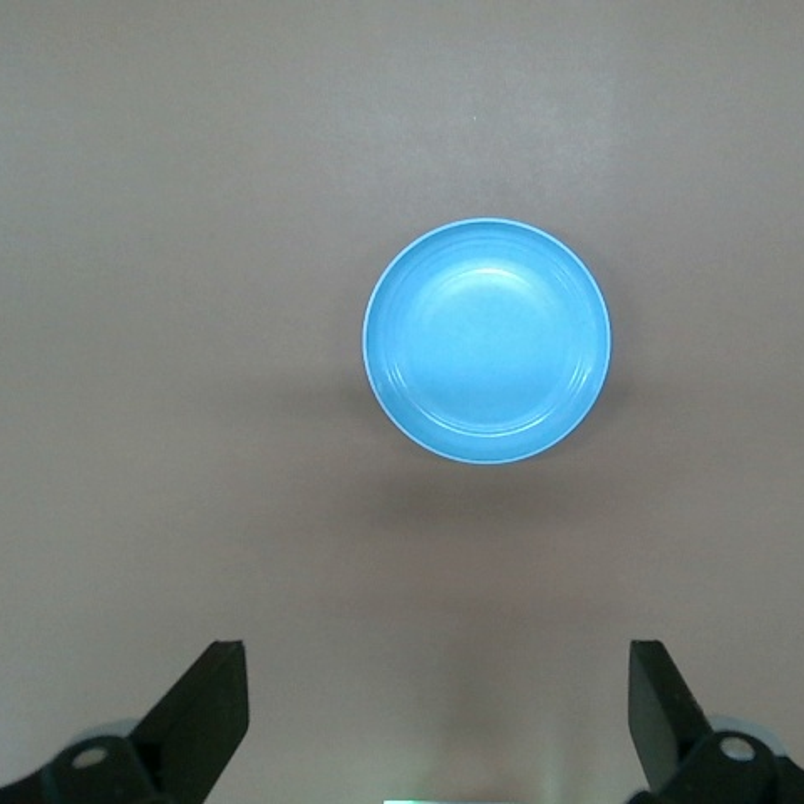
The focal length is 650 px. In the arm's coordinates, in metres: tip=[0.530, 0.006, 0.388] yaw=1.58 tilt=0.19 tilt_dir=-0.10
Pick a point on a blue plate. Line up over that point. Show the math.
Blue plate: pixel (488, 339)
Going straight down, the gripper lands at: (476, 358)
Offset right in the picture: about 0.010 m
Offset up in the picture: about 0.016 m
Picture right, in the arm's axes = (cos(yaw), sin(yaw)) = (cos(1.58), sin(1.58)) = (-0.009, 1.000)
Picture up, in the arm's axes = (-sin(yaw), cos(yaw)) = (-1.000, -0.009)
Move = offset right * picture right + offset up * picture up = 0.010 * (-0.009, 1.000) + 0.016 * (-1.000, -0.009) = (-0.016, 0.010) m
Target = tip + move = (0.530, 0.006) + (-0.016, 0.010) = (0.514, 0.016) m
Length of the move = sqrt((-0.016)^2 + 0.010^2) = 0.019 m
Already lined up (within 0.02 m)? 0.019 < 0.02, so yes
